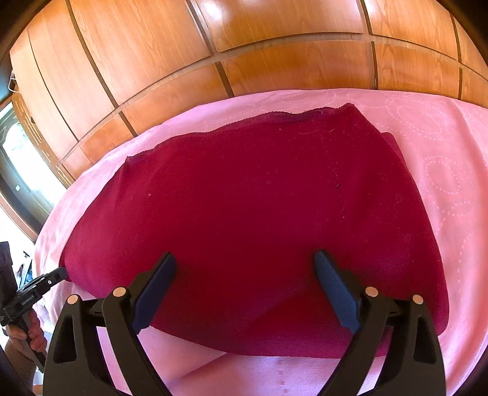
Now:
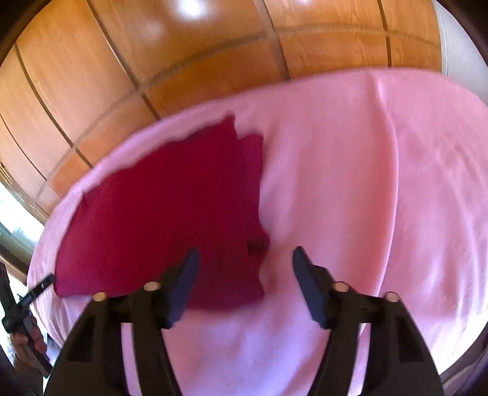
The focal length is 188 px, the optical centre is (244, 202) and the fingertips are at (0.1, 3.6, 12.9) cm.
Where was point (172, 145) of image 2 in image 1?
[279, 119]
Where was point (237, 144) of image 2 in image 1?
[380, 136]
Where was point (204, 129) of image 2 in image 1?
[322, 111]
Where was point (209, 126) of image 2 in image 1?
[329, 109]
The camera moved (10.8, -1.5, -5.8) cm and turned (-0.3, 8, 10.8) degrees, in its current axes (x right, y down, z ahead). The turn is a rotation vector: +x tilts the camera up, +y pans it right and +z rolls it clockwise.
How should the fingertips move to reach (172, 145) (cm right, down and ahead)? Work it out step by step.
Same point in image 1: (279, 119)
Lens distortion: too large to triangulate
Estimated depth ≈ 28.0 cm
Right of the camera ≈ -11.6 cm
Down from the camera ≈ -9.3 cm
Offset = (right, down, depth) - fingertips = (-11.6, -9.3, 28.0) - (0.1, 3.6, 12.9) = (-11.7, -12.9, 15.1) cm
Is that point where the fingertips would close? no
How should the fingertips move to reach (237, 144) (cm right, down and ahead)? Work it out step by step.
Same point in image 1: (380, 136)
Lens distortion: too large to triangulate
Estimated depth ≈ 23.2 cm
Right of the camera ≈ -0.9 cm
Down from the camera ≈ -7.4 cm
Offset = (right, down, depth) - fingertips = (-0.9, -7.4, 23.2) - (0.1, 3.6, 12.9) = (-1.0, -11.0, 10.3) cm
Is that point where the fingertips would close? no
